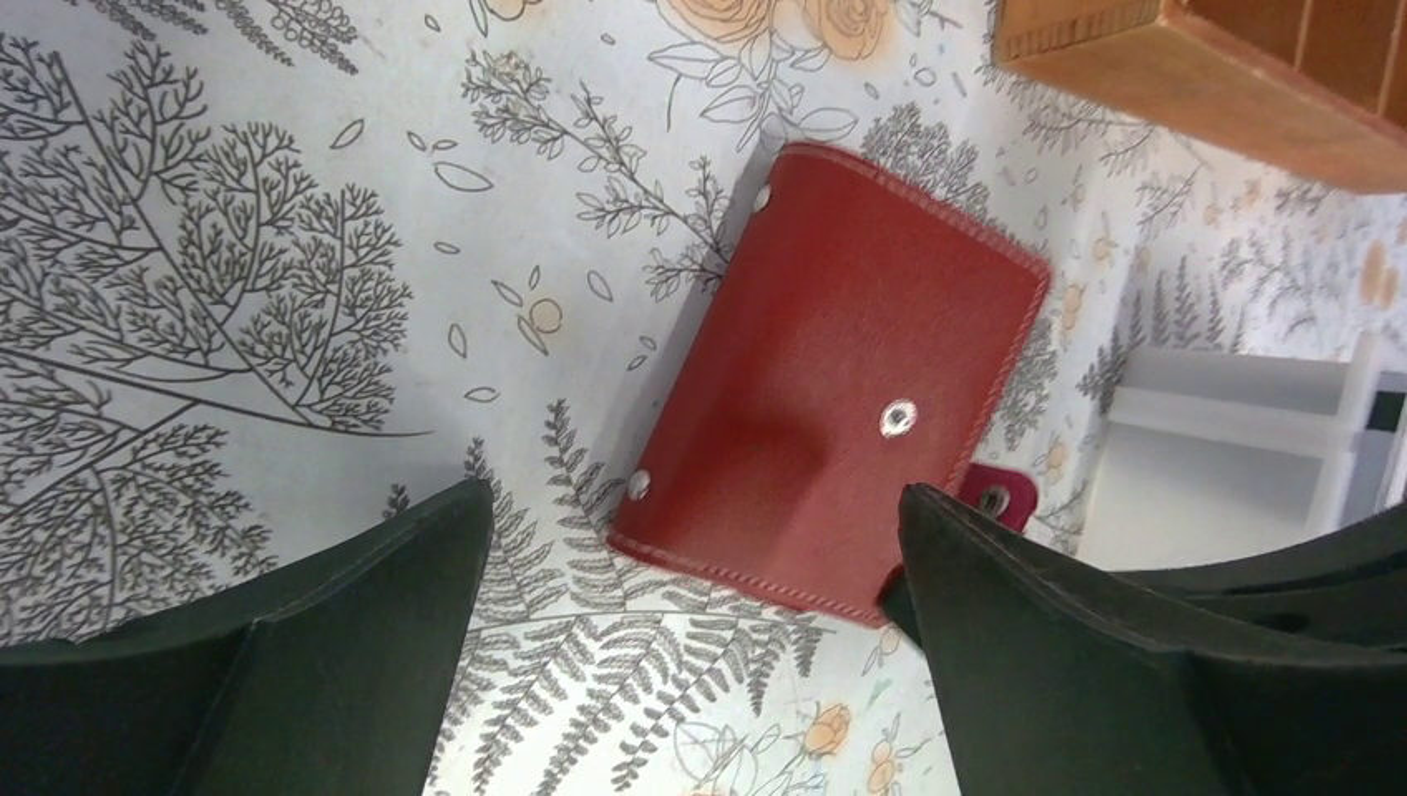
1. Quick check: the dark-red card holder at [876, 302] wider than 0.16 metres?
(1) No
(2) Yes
(1) No
